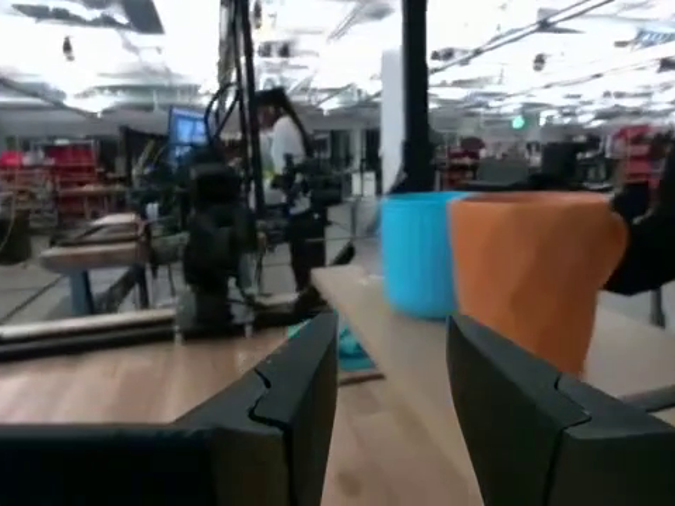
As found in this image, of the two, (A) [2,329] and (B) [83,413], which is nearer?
(B) [83,413]

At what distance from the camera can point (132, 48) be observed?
4.898 meters

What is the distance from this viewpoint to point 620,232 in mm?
250

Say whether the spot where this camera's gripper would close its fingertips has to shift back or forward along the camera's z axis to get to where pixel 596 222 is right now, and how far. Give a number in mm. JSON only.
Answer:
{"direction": "forward", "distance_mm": 119}

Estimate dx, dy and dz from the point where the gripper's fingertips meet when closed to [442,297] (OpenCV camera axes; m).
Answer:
(0.062, 0.013, 0.222)

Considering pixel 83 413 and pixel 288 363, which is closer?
pixel 288 363

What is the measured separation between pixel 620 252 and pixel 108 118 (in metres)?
5.810

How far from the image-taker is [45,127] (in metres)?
5.123

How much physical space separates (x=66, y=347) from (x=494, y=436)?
0.768 m

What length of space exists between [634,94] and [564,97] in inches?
30.16

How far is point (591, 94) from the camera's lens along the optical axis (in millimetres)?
4998

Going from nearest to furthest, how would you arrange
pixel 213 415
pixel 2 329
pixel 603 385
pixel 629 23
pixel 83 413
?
pixel 213 415, pixel 603 385, pixel 83 413, pixel 2 329, pixel 629 23

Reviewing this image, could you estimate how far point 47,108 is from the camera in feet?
16.607

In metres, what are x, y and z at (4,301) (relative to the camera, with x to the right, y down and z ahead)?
(-2.726, 0.399, 3.830)

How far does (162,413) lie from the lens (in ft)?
1.707

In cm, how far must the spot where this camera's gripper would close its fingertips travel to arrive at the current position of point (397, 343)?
20.4

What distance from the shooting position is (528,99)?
16.548 feet

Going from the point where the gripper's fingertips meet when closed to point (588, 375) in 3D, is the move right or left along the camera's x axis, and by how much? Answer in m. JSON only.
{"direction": "right", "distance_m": 0.126}

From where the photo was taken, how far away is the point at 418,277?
0.335 metres

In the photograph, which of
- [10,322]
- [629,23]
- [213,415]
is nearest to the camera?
[213,415]

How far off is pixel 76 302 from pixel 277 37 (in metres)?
4.309

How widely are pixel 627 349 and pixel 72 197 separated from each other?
6071 mm

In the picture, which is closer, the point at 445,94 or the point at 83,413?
the point at 83,413

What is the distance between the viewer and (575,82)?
495.9 centimetres

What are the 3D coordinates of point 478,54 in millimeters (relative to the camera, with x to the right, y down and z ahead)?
(1551, -2180, 4912)

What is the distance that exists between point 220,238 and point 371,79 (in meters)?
5.116

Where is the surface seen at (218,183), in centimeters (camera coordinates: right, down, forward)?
(-16.0, -9.4, 62.6)
